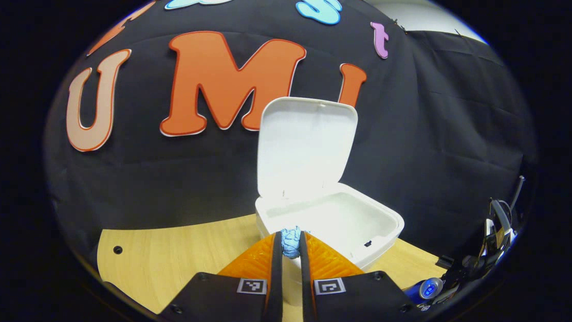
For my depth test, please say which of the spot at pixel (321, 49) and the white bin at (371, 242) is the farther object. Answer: spot at pixel (321, 49)
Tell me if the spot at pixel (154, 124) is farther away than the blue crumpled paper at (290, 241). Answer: yes
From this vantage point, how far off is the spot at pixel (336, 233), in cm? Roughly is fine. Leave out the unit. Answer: 35
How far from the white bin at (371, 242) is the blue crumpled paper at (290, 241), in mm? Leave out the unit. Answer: 144
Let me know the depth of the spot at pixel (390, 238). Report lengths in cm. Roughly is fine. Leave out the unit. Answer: 18
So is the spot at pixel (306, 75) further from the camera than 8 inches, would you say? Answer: yes
